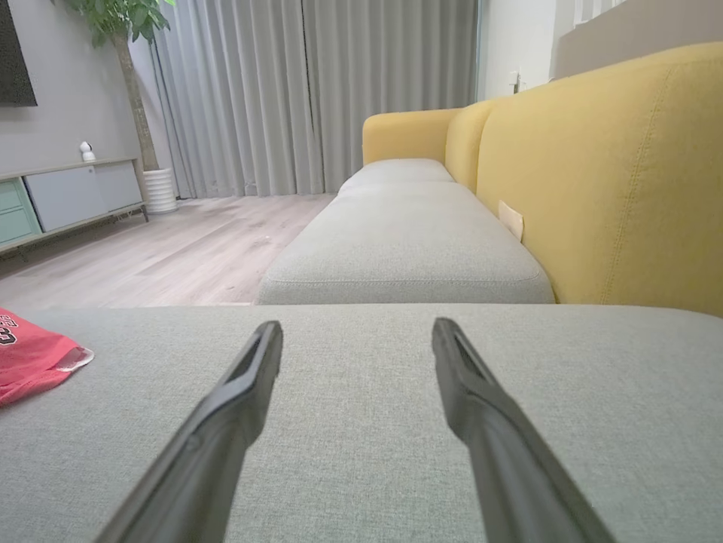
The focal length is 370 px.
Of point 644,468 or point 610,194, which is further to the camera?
point 610,194

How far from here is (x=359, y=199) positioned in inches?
48.42

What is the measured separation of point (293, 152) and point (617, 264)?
3.585 metres

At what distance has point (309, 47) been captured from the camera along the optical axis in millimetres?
3459

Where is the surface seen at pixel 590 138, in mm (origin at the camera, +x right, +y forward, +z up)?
(365, 612, 211)

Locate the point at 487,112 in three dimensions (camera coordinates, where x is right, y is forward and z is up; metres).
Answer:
(0.507, 1.557, 0.636)

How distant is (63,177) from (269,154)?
1.911 metres

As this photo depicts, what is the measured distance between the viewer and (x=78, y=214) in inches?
90.80

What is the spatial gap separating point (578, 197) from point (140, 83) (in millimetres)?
3892

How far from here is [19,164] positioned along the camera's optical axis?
2.298 meters

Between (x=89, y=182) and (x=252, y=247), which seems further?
(x=89, y=182)

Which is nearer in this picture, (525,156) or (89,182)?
(525,156)

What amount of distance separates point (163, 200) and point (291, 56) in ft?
5.687

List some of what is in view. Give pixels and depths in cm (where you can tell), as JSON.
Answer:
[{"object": "white ribbed pot", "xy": [159, 189], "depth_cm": 319.3}, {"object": "slim-trunked plant", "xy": [118, 14]}]

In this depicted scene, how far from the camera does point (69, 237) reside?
2614 millimetres

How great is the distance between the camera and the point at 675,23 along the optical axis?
2.815 ft

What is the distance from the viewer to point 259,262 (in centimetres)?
186.7

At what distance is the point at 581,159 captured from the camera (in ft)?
2.098
